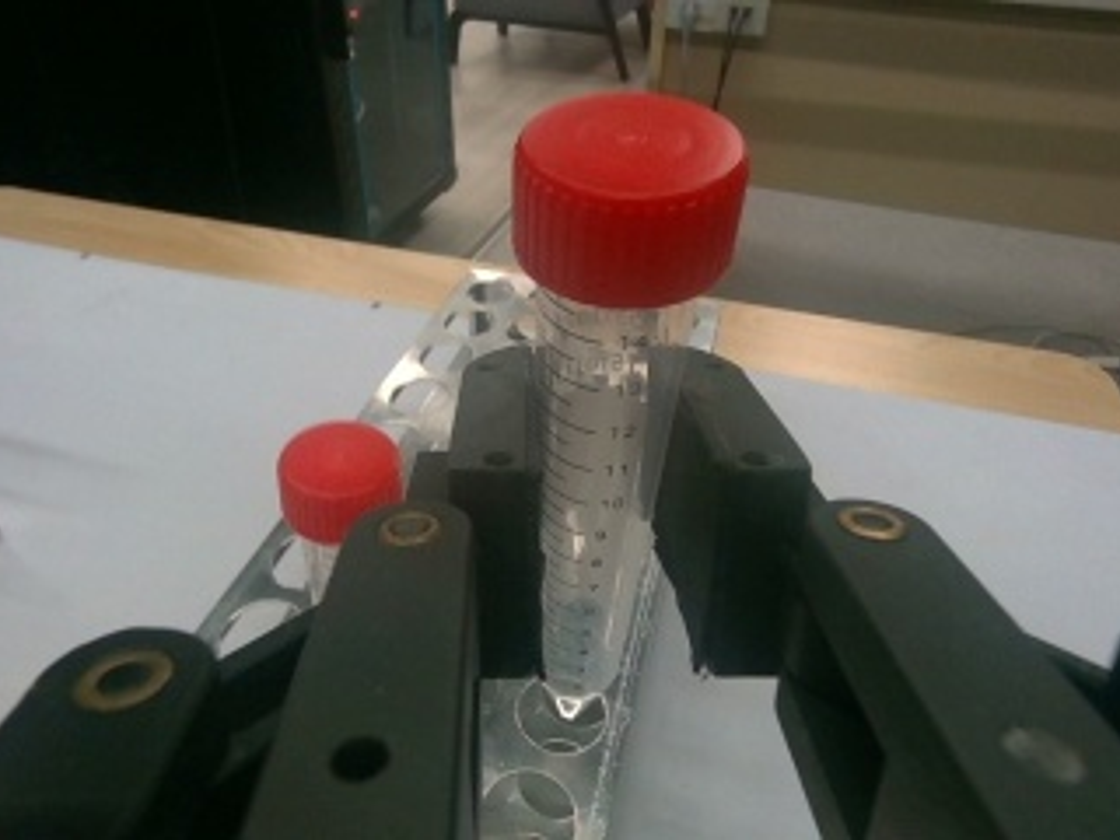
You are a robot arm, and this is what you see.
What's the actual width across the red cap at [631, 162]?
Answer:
1.8 cm
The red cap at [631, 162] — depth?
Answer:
6.0 cm
